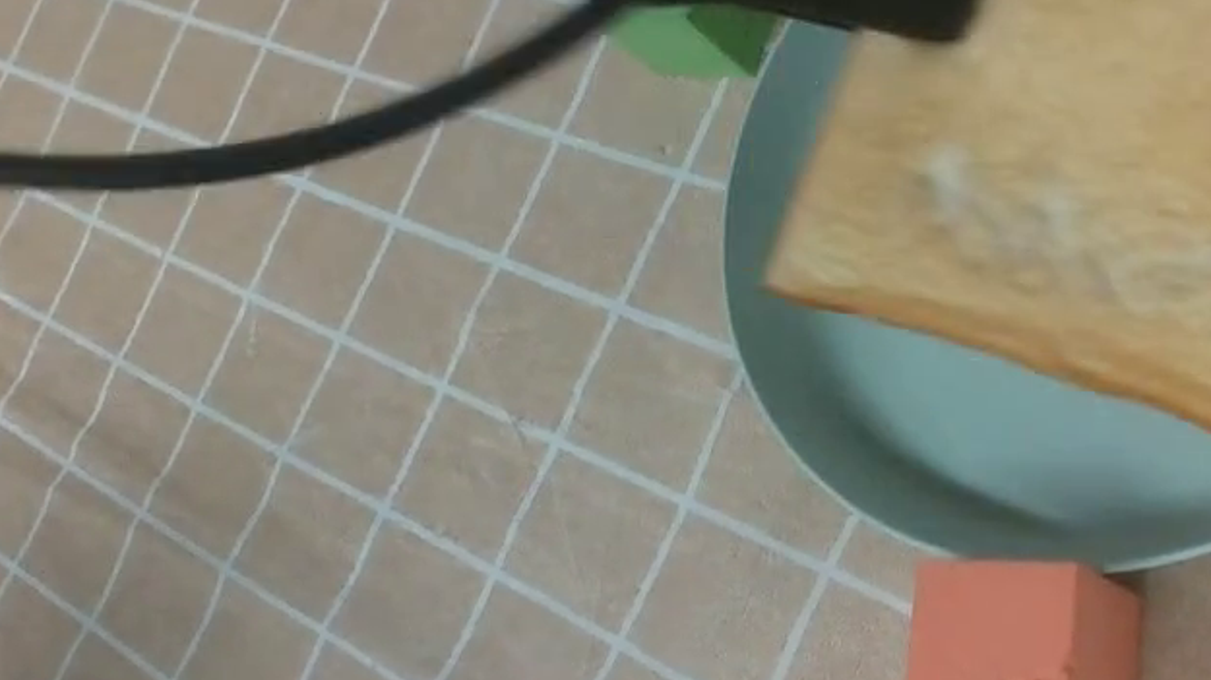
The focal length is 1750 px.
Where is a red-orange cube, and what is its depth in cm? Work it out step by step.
Location: (1024, 644)
Endpoints: (910, 649), (1136, 668)
Apparent size = √((1136 − 910)² + (668 − 649)²) = 227 px
Physical size ≈ 4.6 cm
Depth = focal length × physical size / apparent size = 1750 × 4.6 / 227 = 35.5 cm
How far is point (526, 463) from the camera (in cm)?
49.2
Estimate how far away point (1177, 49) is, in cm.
35.7
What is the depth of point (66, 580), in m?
0.61
